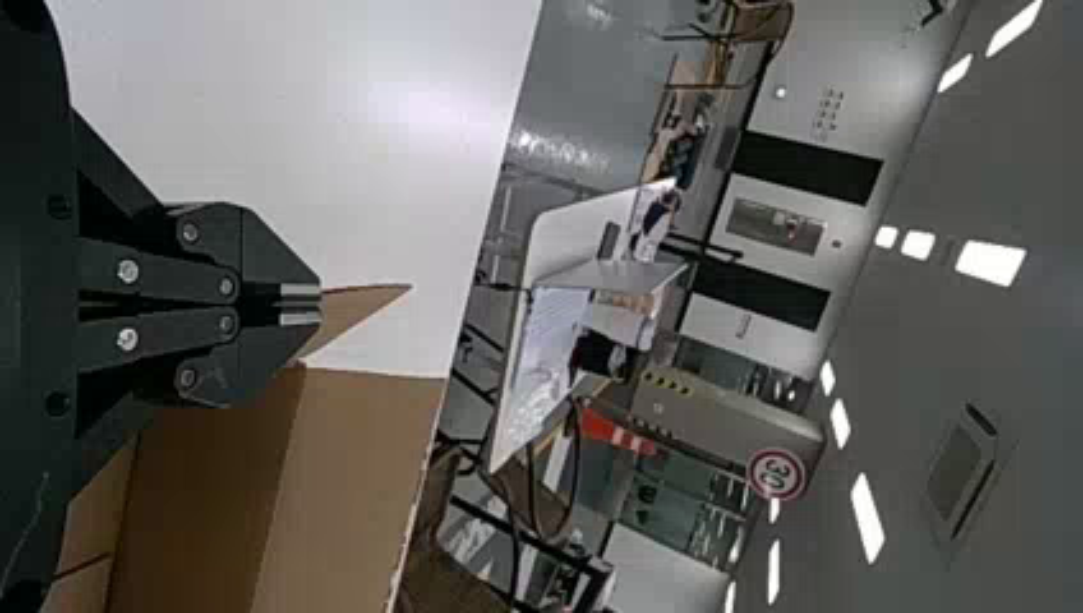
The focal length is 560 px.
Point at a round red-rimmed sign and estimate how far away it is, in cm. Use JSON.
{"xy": [777, 473], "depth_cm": 458.4}
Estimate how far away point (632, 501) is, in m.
11.897
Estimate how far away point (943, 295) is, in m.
5.031
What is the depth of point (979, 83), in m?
6.392
